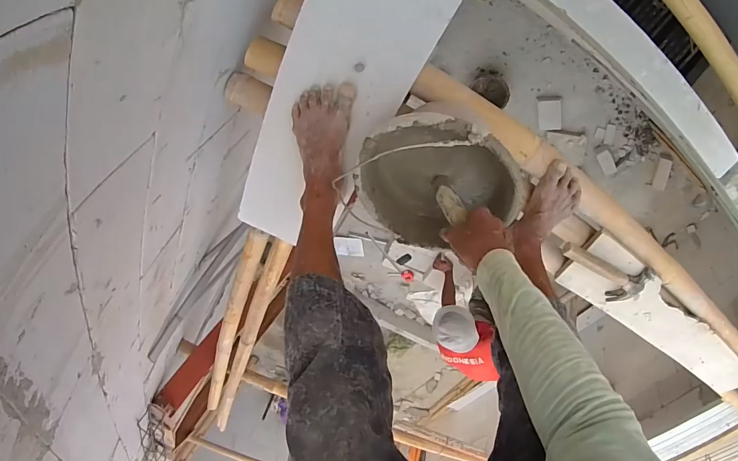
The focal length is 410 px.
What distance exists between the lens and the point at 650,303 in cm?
81.8

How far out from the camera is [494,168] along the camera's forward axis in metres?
0.647

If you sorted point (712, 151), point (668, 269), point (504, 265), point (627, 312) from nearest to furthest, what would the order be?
1. point (504, 265)
2. point (712, 151)
3. point (668, 269)
4. point (627, 312)

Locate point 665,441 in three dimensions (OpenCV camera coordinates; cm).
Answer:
(144.5, 100.0, 140.6)

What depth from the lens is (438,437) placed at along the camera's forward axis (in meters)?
1.907

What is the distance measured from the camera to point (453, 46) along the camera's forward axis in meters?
2.330

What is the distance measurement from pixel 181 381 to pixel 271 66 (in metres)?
1.347

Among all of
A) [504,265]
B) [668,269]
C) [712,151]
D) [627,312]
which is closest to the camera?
[504,265]

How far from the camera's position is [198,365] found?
1613mm

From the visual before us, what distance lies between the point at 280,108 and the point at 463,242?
0.371 m

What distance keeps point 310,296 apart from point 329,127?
27.2 cm

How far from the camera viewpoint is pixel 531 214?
0.735 metres

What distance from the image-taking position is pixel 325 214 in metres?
0.633

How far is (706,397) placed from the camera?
181.2 cm

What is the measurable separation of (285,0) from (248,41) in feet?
0.364

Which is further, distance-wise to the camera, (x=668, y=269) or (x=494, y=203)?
(x=668, y=269)

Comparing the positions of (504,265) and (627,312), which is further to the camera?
(627,312)

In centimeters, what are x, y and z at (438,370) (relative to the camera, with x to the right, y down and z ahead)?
(74.1, 148.9, 415.2)

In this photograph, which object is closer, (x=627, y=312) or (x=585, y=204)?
(x=585, y=204)

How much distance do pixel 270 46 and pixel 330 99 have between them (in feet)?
0.791

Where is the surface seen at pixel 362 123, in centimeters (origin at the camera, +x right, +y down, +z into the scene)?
(-1.2, -17.4, 65.0)

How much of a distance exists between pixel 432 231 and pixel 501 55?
202.5 cm

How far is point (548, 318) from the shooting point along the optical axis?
1.260 feet
